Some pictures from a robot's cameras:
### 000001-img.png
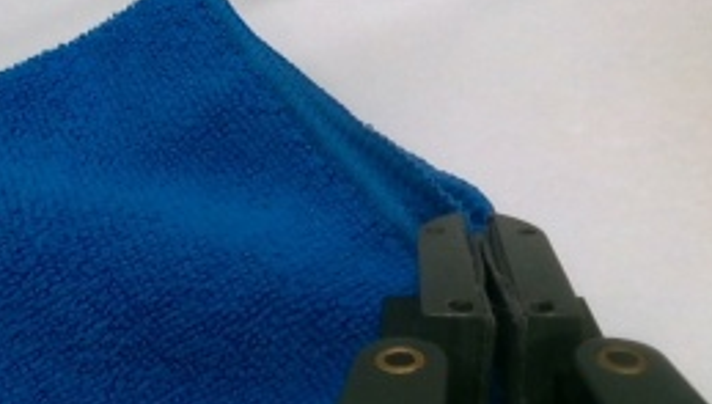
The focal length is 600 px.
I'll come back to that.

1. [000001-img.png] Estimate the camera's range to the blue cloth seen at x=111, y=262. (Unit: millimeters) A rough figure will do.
137 mm.
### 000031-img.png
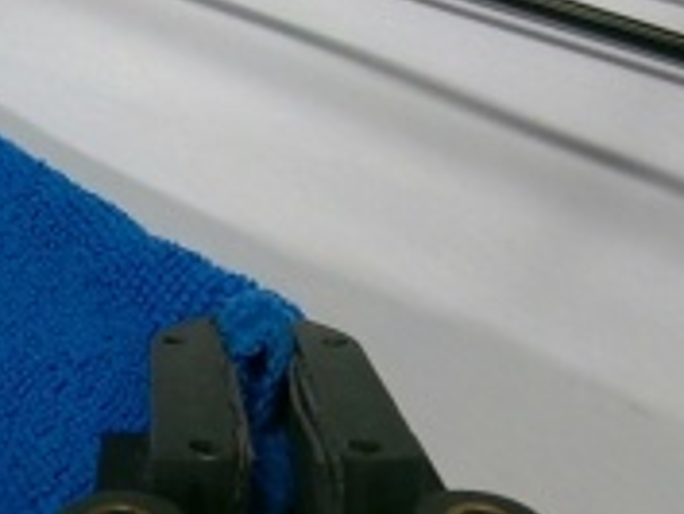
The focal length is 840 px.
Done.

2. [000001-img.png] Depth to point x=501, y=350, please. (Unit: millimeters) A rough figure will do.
83 mm.
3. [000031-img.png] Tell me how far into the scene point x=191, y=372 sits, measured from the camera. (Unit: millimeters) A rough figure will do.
89 mm.
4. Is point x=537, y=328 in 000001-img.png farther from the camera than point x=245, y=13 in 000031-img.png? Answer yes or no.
No.
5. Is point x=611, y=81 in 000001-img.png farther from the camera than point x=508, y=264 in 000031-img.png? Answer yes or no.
Yes.
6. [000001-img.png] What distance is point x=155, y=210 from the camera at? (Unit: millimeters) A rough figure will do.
152 mm.
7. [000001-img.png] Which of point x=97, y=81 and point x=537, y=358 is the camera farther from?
Point x=97, y=81.
